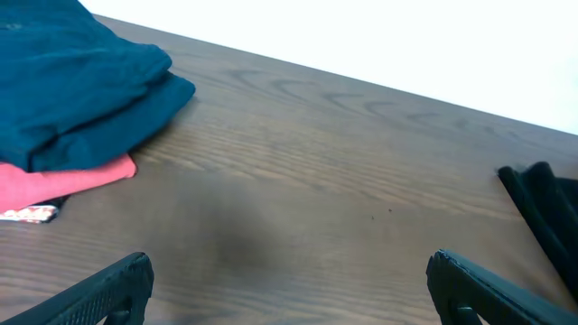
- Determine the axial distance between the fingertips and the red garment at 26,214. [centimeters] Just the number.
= 18.1
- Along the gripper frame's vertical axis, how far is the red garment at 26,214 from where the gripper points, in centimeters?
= down by 11.2
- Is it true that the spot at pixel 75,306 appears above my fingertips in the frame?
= no
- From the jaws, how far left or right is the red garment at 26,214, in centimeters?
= left by 28.0
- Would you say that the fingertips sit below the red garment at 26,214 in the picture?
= yes
